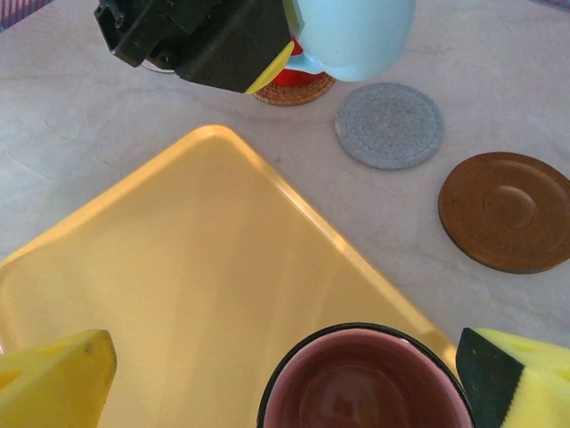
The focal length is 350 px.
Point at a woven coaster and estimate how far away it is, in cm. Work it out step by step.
Position in the image: (388, 125)
Endpoints: (335, 126), (443, 126)
Size in pixels = 443 - 335 = 108 px
Actual size: about 10.3 cm
Depth = focal length * actual size / size in pixels = 350 * 10.3 / 108 = 33.4 cm
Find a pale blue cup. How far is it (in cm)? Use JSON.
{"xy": [351, 39], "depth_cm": 18.7}
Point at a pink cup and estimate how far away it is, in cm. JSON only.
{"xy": [354, 374], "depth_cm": 24.3}
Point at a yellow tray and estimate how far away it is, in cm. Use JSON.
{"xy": [208, 267], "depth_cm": 30.2}
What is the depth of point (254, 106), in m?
0.384
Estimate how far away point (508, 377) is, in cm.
7.4
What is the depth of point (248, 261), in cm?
29.9
